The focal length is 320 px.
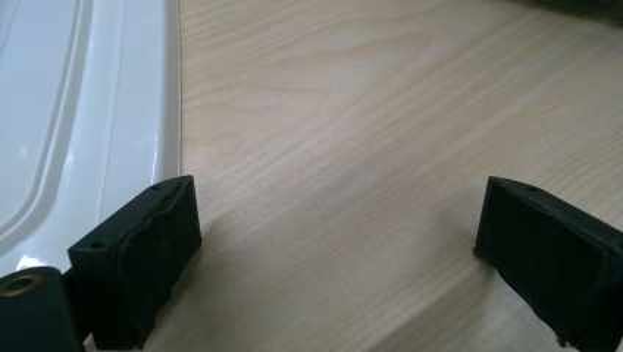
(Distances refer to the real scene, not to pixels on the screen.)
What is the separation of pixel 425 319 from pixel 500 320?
2.2cm

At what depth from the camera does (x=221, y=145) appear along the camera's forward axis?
121 millimetres

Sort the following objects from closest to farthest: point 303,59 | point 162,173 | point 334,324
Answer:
point 334,324, point 162,173, point 303,59

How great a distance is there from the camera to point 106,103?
0.13 meters

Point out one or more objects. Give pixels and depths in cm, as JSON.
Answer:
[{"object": "white lid", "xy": [74, 110], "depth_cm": 12.6}]

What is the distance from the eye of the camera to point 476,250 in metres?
0.10

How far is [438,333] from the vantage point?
9.3 cm

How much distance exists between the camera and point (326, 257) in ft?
0.34

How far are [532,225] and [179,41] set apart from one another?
0.15m

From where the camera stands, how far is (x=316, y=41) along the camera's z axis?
0.474 feet

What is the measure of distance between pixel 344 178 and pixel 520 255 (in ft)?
0.19

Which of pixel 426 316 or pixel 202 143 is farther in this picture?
pixel 202 143

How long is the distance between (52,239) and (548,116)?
0.19 m

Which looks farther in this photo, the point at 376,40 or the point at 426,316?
the point at 376,40

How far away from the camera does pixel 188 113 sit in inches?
5.01

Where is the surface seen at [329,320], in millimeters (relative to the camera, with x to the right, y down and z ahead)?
(5, 43, 94)

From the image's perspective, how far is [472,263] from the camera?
0.333 ft

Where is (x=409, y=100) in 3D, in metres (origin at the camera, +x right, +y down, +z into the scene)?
(0.040, -0.031, 0.130)
